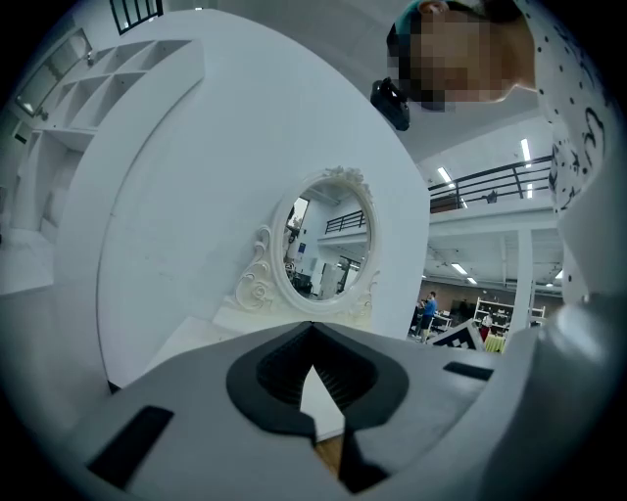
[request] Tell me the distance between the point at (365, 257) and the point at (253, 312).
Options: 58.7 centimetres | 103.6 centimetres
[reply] 58.7 centimetres
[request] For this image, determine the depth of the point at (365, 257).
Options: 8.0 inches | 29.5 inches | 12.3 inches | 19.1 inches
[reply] 29.5 inches
